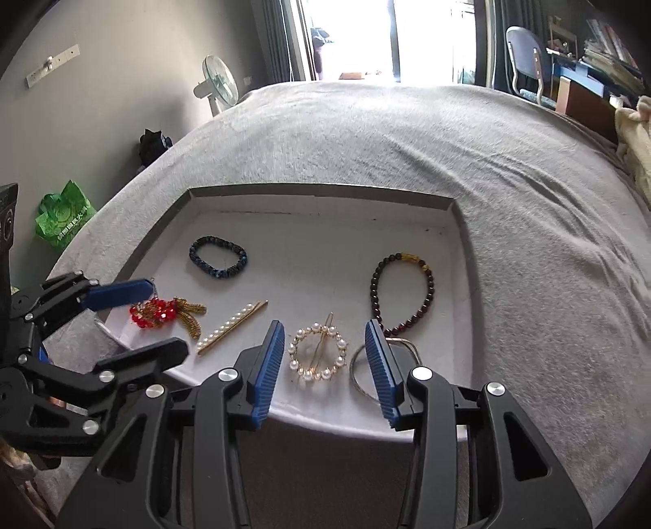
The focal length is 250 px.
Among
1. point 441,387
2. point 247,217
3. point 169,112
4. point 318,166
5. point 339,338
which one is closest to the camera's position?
point 441,387

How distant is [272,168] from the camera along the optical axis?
1.086 feet

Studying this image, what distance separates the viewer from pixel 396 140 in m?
0.353

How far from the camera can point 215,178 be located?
0.343m

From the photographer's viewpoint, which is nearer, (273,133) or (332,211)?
(332,211)

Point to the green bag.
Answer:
[61,222]

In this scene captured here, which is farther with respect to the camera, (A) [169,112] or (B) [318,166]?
(A) [169,112]

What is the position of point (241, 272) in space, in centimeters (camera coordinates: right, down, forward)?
(-7.2, 0.5, 21.5)

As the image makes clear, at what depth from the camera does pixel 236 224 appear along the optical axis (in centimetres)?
26.0

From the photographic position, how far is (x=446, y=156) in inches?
12.15

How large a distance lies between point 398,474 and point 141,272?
11.03 inches

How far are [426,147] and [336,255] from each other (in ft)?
0.846

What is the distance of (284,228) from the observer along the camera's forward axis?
245 millimetres

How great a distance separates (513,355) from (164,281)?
31.4 cm

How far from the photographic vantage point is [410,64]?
66.59 inches

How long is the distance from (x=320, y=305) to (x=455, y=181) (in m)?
0.226

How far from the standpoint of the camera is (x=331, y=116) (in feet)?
1.483

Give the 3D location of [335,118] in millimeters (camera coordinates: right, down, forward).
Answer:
(26, -301, 444)

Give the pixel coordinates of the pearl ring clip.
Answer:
(317, 352)
